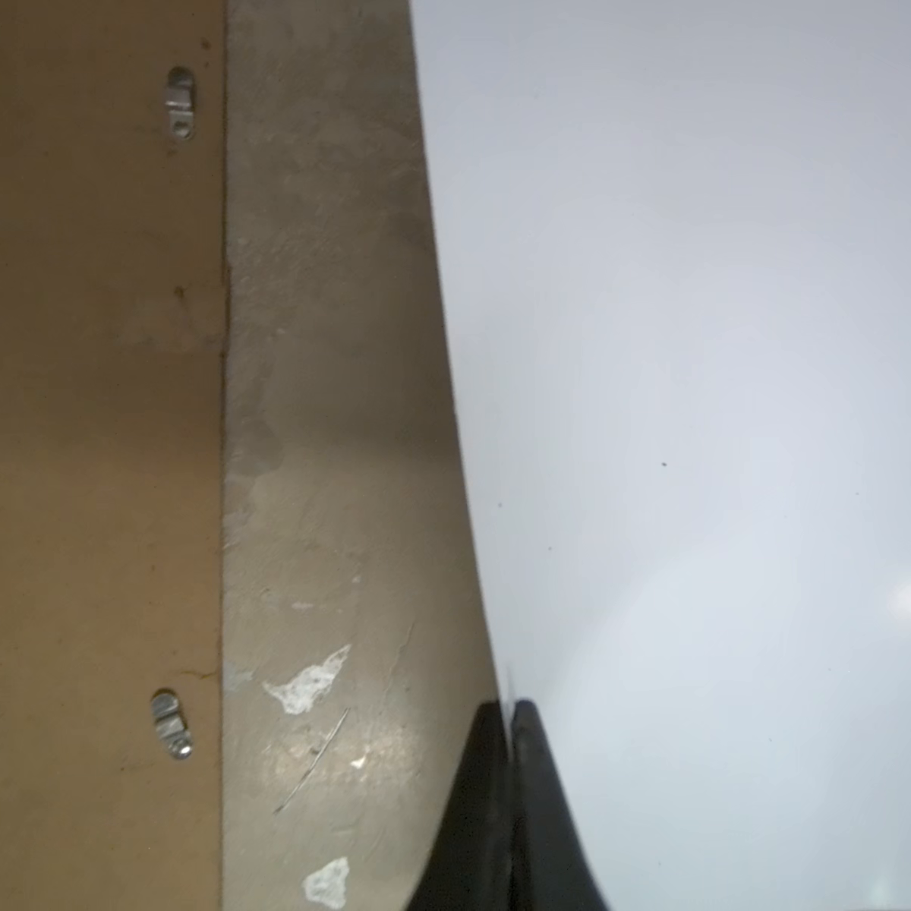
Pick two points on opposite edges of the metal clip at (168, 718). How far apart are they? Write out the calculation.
Actual size ≈ 2.4 cm
Edges: (159, 691), (182, 759)
Size in pixels = √((182 − 159)² + (759 − 691)²) = 72 px
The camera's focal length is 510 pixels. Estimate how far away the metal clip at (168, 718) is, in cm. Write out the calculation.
Depth = focal length × actual size ÷ size in pixels = 510 × 2.4 ÷ 72 = 17.0 cm
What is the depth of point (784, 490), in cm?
11.5
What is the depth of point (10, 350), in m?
0.165
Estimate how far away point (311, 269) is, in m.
0.189
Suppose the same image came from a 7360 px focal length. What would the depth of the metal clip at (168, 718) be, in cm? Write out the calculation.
Depth = focal length × actual size ÷ size in pixels = 7360 × 2.4 ÷ 72 = 245.3 cm
